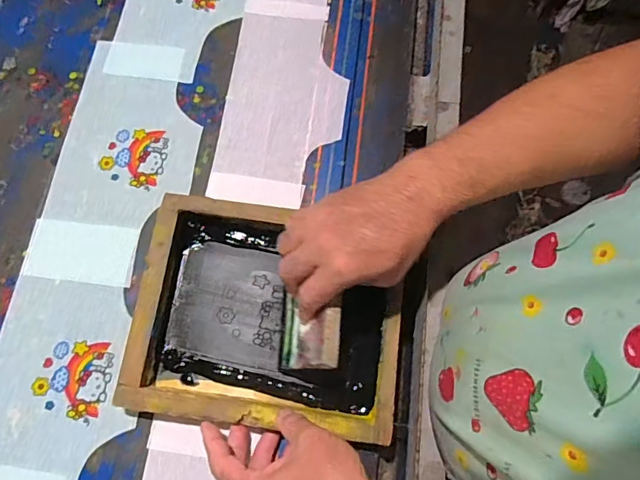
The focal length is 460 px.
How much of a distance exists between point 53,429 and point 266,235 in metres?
0.30

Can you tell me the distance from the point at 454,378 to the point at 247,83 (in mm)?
429

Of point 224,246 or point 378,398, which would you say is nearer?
point 378,398

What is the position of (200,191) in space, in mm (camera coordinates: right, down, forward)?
(-146, -59, 554)

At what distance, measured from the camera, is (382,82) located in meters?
0.61

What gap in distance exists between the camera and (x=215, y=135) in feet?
1.86

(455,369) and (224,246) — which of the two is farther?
(224,246)

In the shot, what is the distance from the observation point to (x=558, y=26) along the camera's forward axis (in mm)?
1709

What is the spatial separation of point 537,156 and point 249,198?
316 mm

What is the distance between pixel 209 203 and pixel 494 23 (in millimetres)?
1640

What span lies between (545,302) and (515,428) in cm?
9.4

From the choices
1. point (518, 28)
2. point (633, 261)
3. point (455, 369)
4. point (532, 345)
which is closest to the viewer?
point (633, 261)

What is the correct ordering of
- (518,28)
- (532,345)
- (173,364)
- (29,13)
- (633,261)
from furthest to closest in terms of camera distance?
1. (518,28)
2. (29,13)
3. (173,364)
4. (532,345)
5. (633,261)

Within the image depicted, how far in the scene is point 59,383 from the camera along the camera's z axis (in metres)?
0.48

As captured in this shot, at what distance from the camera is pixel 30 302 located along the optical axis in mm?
496

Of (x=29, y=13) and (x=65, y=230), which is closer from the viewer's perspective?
(x=65, y=230)

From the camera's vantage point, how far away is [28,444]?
1.491ft

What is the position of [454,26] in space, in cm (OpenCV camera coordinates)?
(18.5, -29.4, 64.3)

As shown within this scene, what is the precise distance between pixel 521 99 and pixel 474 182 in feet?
0.28

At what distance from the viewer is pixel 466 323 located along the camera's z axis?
42.0 centimetres

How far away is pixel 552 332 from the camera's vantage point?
1.091ft

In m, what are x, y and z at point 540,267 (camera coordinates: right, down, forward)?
(0.175, 0.022, 0.374)

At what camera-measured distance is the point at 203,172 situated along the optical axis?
1.835 feet
